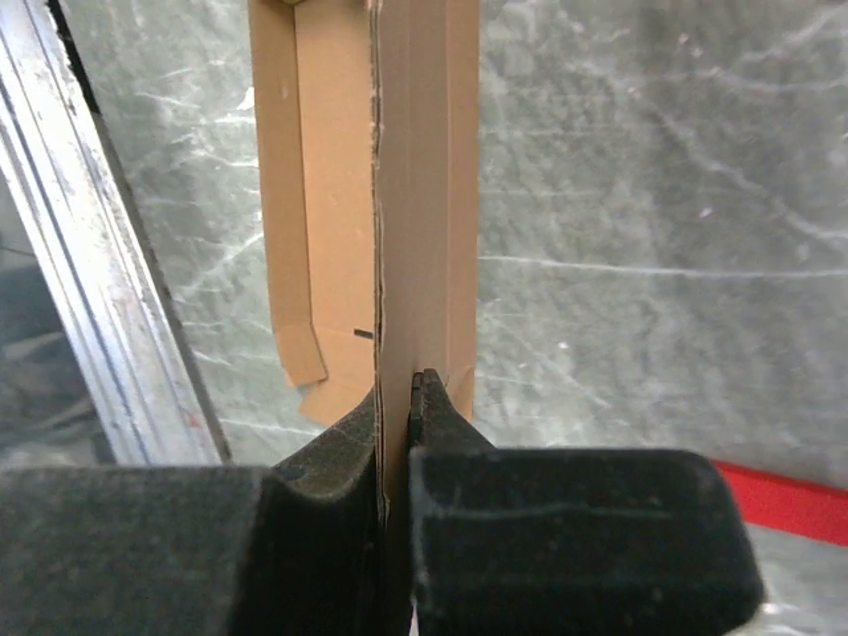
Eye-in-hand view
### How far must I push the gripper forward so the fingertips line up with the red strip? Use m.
About 0.017 meters.

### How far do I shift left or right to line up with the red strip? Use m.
Right: 0.209 meters.

